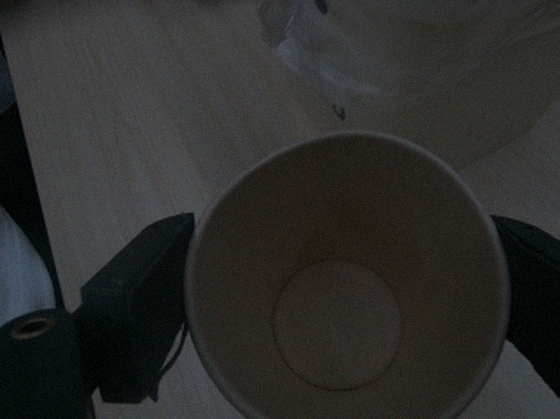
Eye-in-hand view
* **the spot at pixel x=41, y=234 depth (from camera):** 29.5 cm
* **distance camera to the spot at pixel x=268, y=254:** 12.1 cm
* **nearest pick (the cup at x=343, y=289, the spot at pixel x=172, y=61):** The cup at x=343, y=289
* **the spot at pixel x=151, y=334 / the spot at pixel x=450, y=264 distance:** 7.1 cm
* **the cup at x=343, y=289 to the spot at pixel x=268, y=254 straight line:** 4.5 cm
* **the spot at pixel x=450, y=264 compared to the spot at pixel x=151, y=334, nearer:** The spot at pixel x=151, y=334
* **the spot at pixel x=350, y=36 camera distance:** 14.7 cm
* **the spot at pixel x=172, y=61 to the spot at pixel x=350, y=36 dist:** 21.2 cm
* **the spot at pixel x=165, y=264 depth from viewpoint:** 7.7 cm
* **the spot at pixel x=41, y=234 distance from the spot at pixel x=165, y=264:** 26.8 cm
